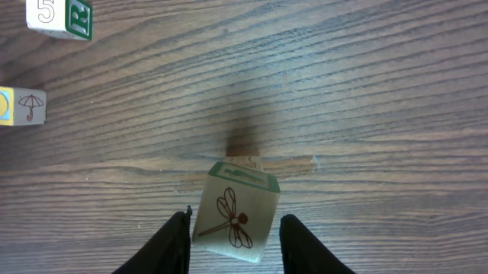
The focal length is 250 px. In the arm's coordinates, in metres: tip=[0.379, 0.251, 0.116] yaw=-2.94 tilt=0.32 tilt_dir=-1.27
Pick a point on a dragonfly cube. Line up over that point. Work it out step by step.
Dragonfly cube: at (241, 191)
Where the gripper would land: (241, 226)
Offset right in the picture ≈ 0.000 m
Offset up in the picture ≈ 0.013 m
Picture right, in the arm's axes = (cos(yaw), sin(yaw)) = (cos(-2.94), sin(-2.94)) = (-0.980, -0.200)
Picture up, in the arm's axes = (-sin(yaw), cos(yaw)) = (0.200, -0.980)
Move = offset right × picture right + offset up × picture up = 0.000 × (-0.980, -0.200) + 0.013 × (0.200, -0.980) = (0.003, -0.013) m
Goal = tip + move = (0.379, 0.251) + (0.003, -0.013) = (0.382, 0.238) m
Length of the move = √(0.003² + (-0.013)²) = 0.013 m
Already lined up (within 0.02 m)? 0.013 < 0.02, so yes
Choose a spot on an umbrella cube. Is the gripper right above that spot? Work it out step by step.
Umbrella cube: at (23, 101)
Where the gripper would land: (241, 226)
Offset right in the picture ≈ -0.183 m
Offset up in the picture ≈ 0.051 m
Picture right, in the arm's axes = (cos(yaw), sin(yaw)) = (cos(-2.94), sin(-2.94)) = (-0.980, -0.200)
Picture up, in the arm's axes = (-sin(yaw), cos(yaw)) = (0.200, -0.980)
Move = offset right × picture right + offset up × picture up = -0.183 × (-0.980, -0.200) + 0.051 × (0.200, -0.980) = (0.190, -0.013) m
Goal = tip + move = (0.379, 0.251) + (0.190, -0.013) = (0.569, 0.238) m
Length of the move = √(0.190² + (-0.013)²) = 0.190 m
Lined up (within 0.02 m)? 0.190 ≥ 0.02, so no
